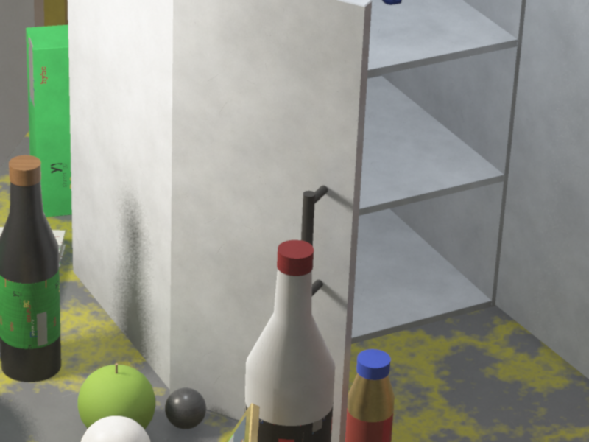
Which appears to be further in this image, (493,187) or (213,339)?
(493,187)

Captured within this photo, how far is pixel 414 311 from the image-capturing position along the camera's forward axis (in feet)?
7.129

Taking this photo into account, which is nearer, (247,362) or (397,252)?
(247,362)

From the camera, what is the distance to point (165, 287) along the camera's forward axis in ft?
6.563

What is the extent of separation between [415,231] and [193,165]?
48.7 cm

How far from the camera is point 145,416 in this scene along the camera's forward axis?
1.946m

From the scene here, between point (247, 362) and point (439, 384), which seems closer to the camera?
point (247, 362)

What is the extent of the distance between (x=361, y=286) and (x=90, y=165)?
322 millimetres

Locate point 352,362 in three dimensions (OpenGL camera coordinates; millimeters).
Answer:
(59, -144, -2101)

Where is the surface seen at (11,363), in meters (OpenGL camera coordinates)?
(-0.279, -0.141, -2.044)

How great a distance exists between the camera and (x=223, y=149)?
6.121 feet

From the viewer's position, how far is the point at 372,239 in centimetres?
229.8

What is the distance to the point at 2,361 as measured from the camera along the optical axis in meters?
2.057

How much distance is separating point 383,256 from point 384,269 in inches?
1.09

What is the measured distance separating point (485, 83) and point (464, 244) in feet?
0.652

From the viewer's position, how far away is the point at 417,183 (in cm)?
209.8

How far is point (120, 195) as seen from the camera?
2057mm
